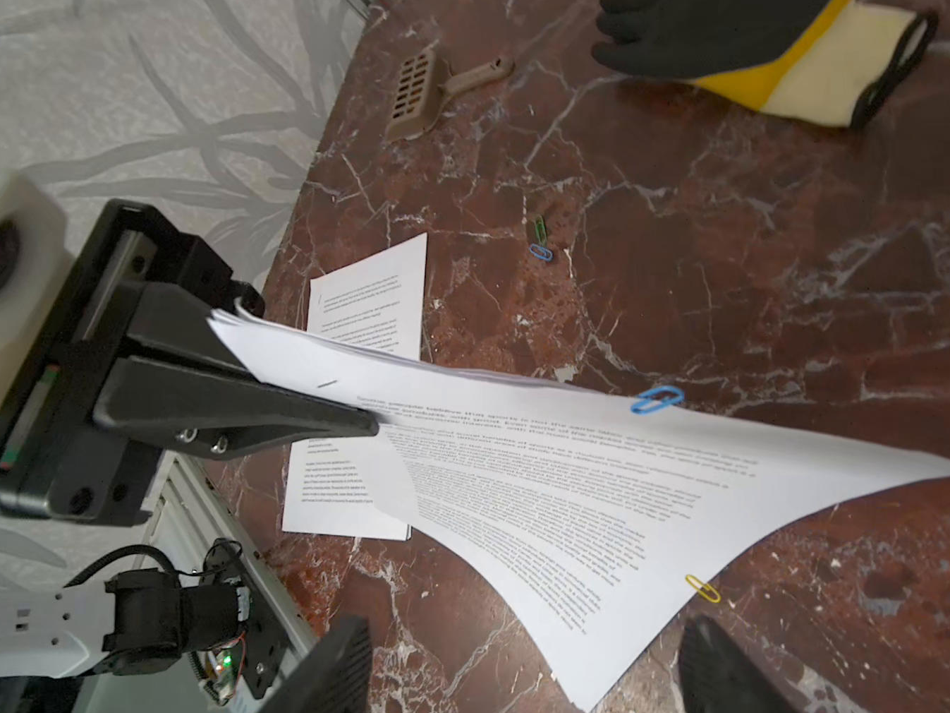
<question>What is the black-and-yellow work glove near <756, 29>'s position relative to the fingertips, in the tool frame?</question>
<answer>right: 158mm / up: 133mm / forward: 326mm</answer>
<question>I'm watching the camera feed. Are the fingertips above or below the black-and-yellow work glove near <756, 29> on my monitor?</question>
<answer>below</answer>
